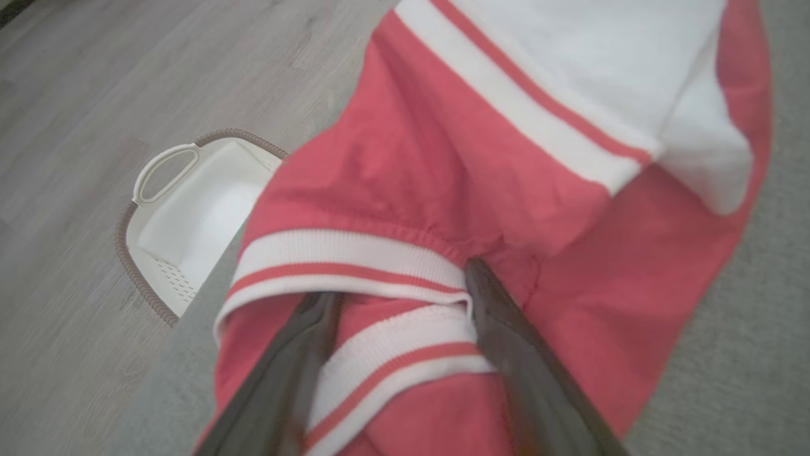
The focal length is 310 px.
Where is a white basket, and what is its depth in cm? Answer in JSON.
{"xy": [183, 215], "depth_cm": 47.1}
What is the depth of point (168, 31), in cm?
85.5
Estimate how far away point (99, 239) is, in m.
0.614
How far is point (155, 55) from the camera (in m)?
0.822
